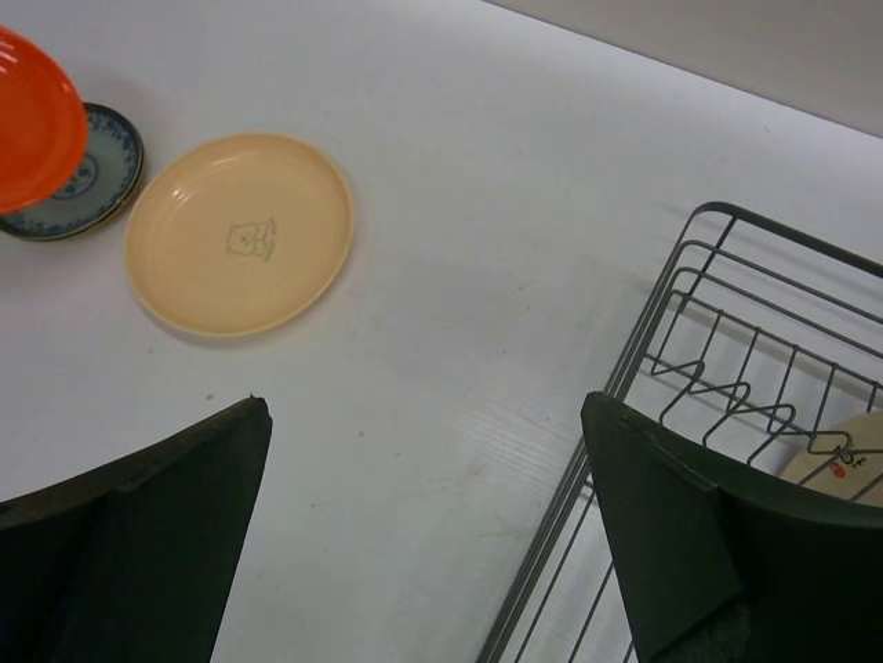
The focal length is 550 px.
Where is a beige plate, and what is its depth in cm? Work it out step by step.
Location: (240, 231)
Endpoints: (127, 234), (351, 234)
Size in the image = 351 - 127 = 224 px
Actual size ≈ 19.4 cm
Distance = focal length · actual size / size in the image = 550 · 19.4 / 224 = 47.6 cm
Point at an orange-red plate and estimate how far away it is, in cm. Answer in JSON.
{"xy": [44, 134], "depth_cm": 41.7}
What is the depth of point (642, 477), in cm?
10.5
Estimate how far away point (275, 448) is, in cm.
42.2
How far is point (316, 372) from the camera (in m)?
0.442
